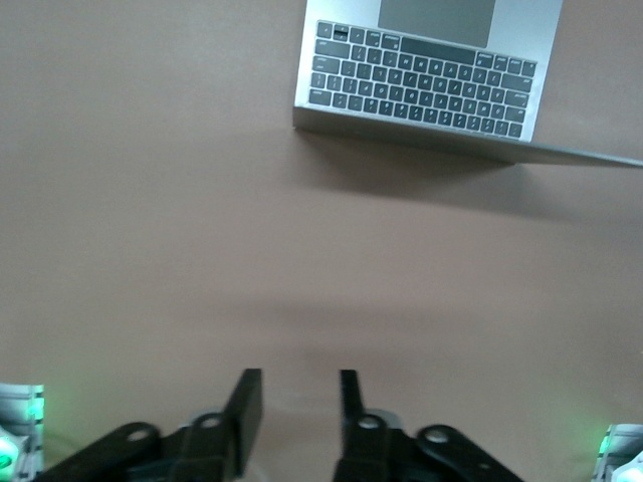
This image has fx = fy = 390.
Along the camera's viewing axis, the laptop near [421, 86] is 0.467 meters out.
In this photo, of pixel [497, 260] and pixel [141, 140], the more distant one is pixel [497, 260].
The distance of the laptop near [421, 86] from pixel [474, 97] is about 0.069 meters.
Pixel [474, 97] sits 0.476 meters from the camera.
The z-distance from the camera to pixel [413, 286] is 0.523 meters.
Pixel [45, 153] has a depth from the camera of 0.447 meters.
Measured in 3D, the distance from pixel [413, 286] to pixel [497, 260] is 0.121 meters.
